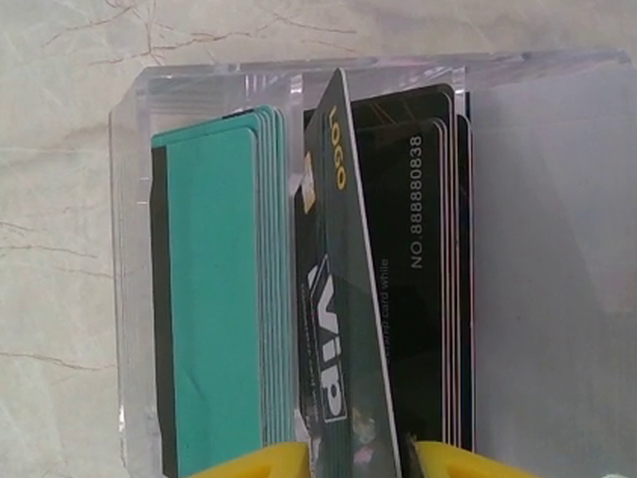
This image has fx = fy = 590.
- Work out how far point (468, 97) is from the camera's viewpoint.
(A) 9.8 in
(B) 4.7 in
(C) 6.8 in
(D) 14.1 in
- (B) 4.7 in
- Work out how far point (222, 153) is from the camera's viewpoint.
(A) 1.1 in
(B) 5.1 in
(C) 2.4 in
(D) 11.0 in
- (B) 5.1 in
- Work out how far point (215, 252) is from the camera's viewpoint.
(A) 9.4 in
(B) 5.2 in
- (B) 5.2 in
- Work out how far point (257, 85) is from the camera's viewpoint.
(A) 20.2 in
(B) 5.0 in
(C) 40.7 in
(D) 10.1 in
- (B) 5.0 in
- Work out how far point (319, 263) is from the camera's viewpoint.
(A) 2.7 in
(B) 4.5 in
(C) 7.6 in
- (B) 4.5 in
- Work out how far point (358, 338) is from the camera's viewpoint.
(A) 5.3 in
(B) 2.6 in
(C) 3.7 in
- (C) 3.7 in
